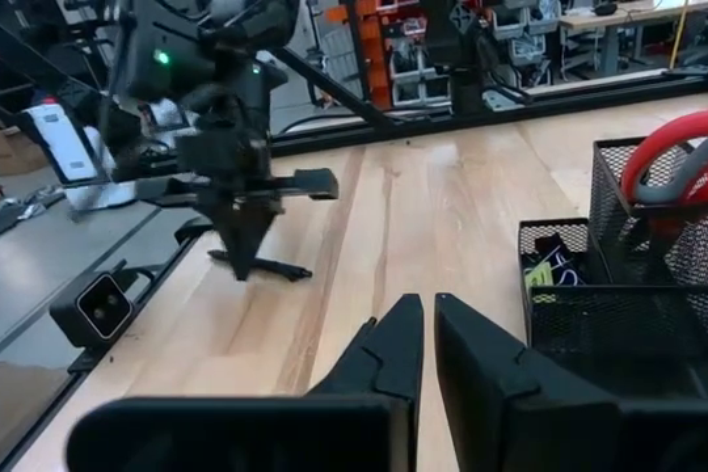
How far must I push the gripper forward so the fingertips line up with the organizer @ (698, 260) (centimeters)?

10.8 cm forward.

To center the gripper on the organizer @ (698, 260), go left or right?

I'd say right.

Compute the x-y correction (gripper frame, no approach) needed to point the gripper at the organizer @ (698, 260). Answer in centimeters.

It's 15.7 cm right and 3.4 cm down.

